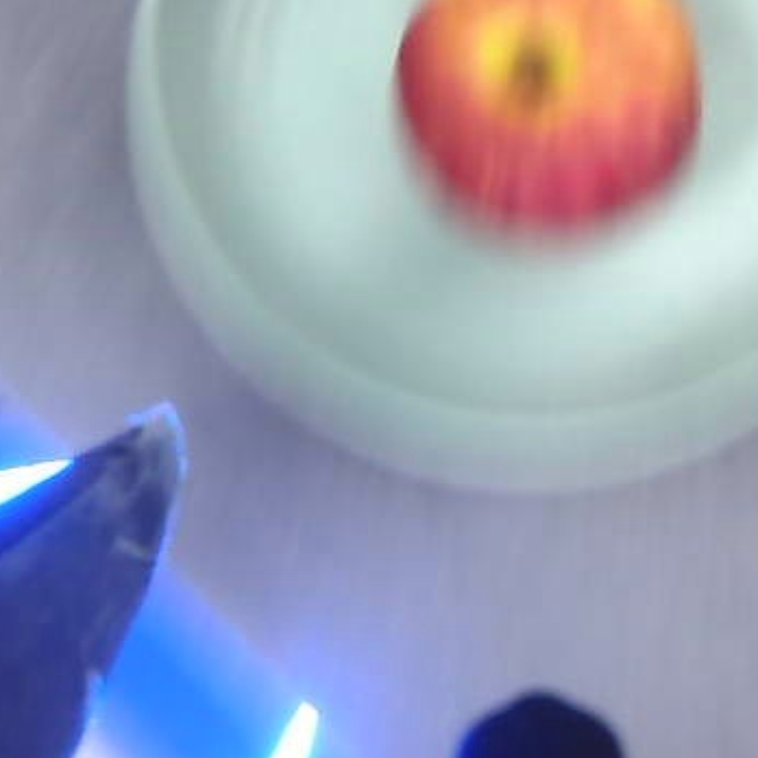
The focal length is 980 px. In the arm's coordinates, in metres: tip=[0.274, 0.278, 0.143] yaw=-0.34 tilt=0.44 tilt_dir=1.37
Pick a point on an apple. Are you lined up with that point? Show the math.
Apple: pixel (547, 51)
Where the gripper would land: (551, 382)
Gap right in the picture ≈ 0.000 m
Gap up in the picture ≈ 0.071 m
Picture right, in the arm's axes = (cos(yaw), sin(yaw)) = (cos(-0.34), sin(-0.34)) = (0.943, -0.333)
Picture up, in the arm's axes = (-sin(yaw), cos(yaw)) = (0.333, 0.943)
Move = gap right * picture right + gap up * picture up = 0.000 * (0.943, -0.333) + 0.071 * (0.333, 0.943) = (0.024, 0.067) m
New position = tip + move = (0.274, 0.278) + (0.024, 0.067) = (0.298, 0.345) m
Length of the move = sqrt(0.024^2 + 0.067^2) = 0.071 m
Lined up (within 0.02 m)? 0.071 >= 0.02, so no
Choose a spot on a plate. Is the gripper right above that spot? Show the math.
Plate: pixel (467, 356)
Where the gripper would land: (551, 382)
Gap right in the picture ≈ -0.024 m
Gap up in the picture ≈ 0.007 m
Picture right, in the arm's axes = (cos(yaw), sin(yaw)) = (cos(-0.34), sin(-0.34)) = (0.943, -0.333)
Picture up, in the arm's axes = (-sin(yaw), cos(yaw)) = (0.333, 0.943)
Move = gap right * picture right + gap up * picture up = -0.024 * (0.943, -0.333) + 0.007 * (0.333, 0.943) = (-0.020, 0.015) m
New position = tip + move = (0.274, 0.278) + (-0.020, 0.015) = (0.254, 0.293) m
Length of the move = sqrt((-0.020)^2 + 0.015^2) = 0.025 m
Lined up (within 0.02 m)? 0.025 >= 0.02, so no
